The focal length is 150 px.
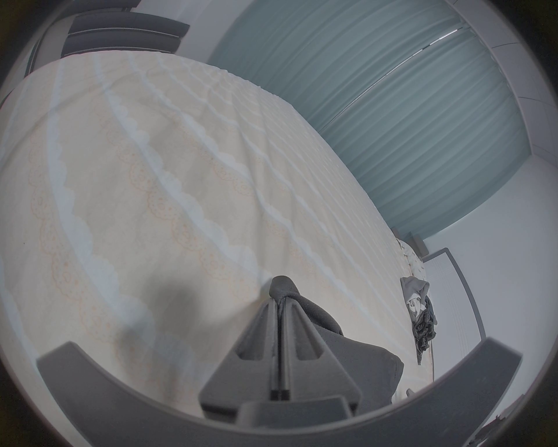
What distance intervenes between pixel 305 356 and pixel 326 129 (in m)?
1.57

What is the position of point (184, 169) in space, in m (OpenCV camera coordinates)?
(-0.081, -0.047, 0.115)

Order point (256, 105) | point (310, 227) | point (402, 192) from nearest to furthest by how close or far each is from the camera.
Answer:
point (310, 227), point (256, 105), point (402, 192)

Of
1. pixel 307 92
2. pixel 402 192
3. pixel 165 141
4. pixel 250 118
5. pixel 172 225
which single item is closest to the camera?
pixel 172 225

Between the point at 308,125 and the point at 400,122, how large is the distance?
90.7 centimetres

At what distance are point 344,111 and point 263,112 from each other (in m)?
1.19

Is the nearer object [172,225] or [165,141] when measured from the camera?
[172,225]

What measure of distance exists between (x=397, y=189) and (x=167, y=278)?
1.77 m

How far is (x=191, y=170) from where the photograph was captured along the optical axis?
119 millimetres

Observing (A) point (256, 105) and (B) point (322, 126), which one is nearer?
(A) point (256, 105)

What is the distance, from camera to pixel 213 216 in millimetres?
114

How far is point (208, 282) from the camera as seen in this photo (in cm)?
8.8

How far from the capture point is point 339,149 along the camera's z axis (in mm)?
1288

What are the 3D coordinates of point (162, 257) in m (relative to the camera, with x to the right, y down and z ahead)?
(-0.068, 0.020, 0.076)

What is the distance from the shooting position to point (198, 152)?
0.441ft

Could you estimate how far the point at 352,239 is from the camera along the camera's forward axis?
1.017ft

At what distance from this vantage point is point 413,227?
1.38 m

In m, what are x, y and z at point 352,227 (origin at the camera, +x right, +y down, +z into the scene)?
(0.183, 0.011, 0.347)

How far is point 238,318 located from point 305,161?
14.27 inches

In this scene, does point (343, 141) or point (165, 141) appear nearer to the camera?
point (165, 141)

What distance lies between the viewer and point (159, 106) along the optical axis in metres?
0.12

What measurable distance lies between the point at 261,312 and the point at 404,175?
172.3 centimetres

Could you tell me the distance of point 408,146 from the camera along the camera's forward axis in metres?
1.01
